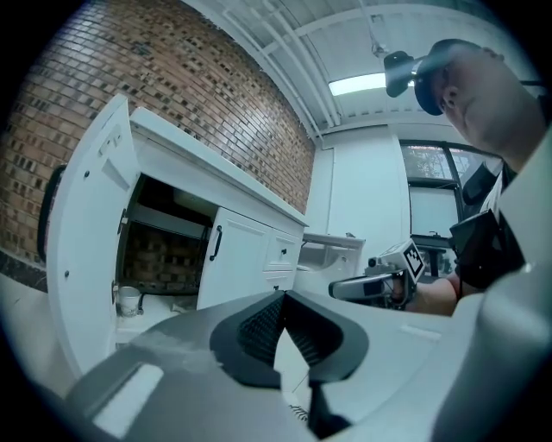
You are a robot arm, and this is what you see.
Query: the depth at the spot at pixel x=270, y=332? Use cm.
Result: 7.6 cm.
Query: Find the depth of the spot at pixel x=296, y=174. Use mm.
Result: 1685 mm.
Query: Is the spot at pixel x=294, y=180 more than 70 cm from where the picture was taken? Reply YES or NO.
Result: YES.
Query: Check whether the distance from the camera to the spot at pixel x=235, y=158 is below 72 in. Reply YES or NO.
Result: YES.
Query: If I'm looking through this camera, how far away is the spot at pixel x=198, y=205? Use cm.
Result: 48.0 cm.
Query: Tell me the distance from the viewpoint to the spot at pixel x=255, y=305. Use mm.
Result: 75 mm.
